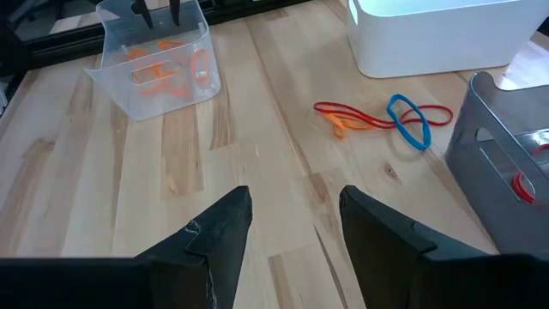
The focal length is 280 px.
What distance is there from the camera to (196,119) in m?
0.34

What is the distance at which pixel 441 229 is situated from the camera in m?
0.22

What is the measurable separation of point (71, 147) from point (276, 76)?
0.27 metres

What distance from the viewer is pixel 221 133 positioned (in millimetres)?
315

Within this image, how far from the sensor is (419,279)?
0.197 ft

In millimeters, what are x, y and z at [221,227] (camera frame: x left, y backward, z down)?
(13, -70, 19)

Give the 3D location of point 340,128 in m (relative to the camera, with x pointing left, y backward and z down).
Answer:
(-0.070, -0.293, -0.025)

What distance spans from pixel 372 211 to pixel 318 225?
0.16 m

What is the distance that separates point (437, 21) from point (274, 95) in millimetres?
186

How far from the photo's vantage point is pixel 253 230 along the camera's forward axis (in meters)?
0.24

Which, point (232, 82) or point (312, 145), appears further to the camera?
point (232, 82)

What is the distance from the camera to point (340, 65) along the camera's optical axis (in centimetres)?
36.5

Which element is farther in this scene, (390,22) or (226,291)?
(390,22)

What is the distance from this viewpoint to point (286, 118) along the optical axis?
0.32 meters

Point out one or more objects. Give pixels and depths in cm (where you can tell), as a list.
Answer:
- white basket [446,34]: 28.9 cm
- loose bands [393,124]

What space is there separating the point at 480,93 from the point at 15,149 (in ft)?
1.64

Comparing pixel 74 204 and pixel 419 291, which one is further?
pixel 74 204

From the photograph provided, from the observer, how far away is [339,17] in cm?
44.2
